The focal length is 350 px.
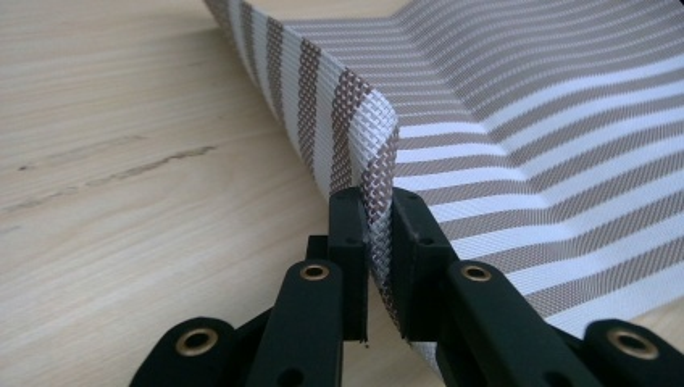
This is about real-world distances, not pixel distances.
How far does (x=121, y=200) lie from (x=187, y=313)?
7.1 cm

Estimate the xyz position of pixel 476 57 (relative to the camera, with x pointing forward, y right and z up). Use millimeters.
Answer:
(286, 110, 112)

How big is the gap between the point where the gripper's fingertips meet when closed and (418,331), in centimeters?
4.0

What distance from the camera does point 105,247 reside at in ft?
0.523

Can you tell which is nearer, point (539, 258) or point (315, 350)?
point (315, 350)

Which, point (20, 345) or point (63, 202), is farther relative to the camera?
point (63, 202)

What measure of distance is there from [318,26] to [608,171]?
0.247 m

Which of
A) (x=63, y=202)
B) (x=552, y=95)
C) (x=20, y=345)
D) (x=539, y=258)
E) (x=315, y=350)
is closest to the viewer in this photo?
(x=315, y=350)

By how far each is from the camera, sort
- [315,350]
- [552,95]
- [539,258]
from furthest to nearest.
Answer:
[552,95]
[539,258]
[315,350]

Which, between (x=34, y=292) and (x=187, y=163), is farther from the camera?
(x=187, y=163)

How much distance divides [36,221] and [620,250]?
12.05 inches

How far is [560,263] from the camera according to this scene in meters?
0.196

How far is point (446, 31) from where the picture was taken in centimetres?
30.9

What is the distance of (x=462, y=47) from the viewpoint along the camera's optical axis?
0.968 ft

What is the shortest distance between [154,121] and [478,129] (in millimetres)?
219

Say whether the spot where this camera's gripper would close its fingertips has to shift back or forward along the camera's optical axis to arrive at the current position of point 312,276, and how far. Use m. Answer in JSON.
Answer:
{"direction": "back", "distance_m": 0.040}

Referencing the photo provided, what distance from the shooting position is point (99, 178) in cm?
18.0

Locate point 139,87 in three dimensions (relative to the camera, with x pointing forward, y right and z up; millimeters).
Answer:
(224, -131, 68)

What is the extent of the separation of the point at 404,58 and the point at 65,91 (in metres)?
0.243

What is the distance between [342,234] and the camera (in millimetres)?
84

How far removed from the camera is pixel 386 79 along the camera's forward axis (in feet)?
0.897

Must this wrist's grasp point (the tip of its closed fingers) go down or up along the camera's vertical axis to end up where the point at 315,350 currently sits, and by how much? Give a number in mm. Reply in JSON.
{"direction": "down", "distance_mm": 16}

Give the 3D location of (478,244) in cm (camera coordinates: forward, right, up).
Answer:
(19.2, 7.5, -2.8)

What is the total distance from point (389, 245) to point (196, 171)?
0.438ft

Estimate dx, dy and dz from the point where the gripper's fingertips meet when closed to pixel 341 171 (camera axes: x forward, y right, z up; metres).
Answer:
(0.033, -0.010, 0.017)

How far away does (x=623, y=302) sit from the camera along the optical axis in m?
0.183

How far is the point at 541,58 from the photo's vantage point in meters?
0.279
